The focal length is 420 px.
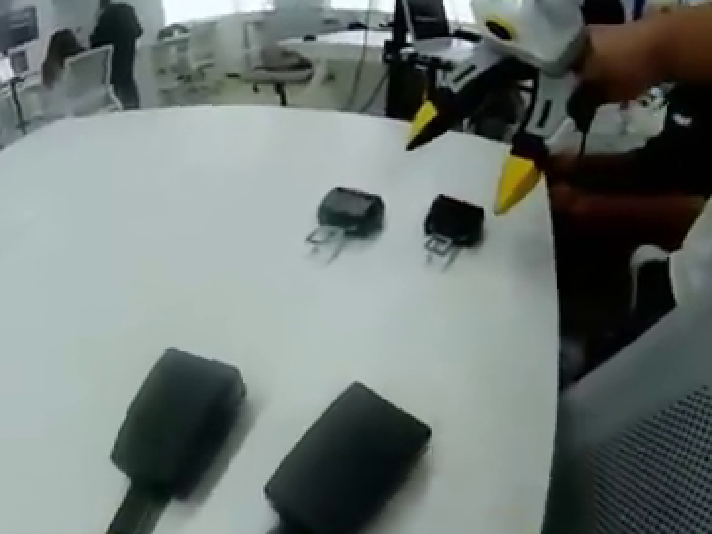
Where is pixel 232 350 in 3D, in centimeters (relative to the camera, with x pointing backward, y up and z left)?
(-25.1, -5.2, 7.8)

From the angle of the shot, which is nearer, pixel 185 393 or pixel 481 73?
pixel 185 393

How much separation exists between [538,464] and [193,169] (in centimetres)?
45.9

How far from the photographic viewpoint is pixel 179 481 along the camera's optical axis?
0.560ft

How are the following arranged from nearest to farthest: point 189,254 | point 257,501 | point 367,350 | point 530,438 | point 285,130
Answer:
point 257,501
point 530,438
point 367,350
point 189,254
point 285,130

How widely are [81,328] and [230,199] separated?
0.657 feet

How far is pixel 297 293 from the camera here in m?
0.298

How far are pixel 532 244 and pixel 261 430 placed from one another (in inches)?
12.08

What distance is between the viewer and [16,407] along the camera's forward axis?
0.193 meters

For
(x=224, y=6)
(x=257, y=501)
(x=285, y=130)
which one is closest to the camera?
(x=257, y=501)

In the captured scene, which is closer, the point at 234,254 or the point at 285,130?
the point at 234,254

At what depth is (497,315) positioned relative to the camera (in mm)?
298

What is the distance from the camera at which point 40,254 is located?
329mm

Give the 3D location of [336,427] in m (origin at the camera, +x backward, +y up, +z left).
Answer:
(-0.189, -0.076, 0.008)

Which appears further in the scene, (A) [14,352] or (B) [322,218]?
(B) [322,218]

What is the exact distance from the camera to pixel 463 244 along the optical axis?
0.367 m

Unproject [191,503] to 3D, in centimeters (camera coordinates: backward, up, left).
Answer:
(-16.9, -11.6, 8.0)

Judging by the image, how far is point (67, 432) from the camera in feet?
0.617

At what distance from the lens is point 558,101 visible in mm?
271

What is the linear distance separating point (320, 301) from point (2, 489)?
0.816ft

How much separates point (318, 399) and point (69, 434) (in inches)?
6.10

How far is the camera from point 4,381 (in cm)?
20.6

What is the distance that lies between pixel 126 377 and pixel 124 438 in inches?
2.63
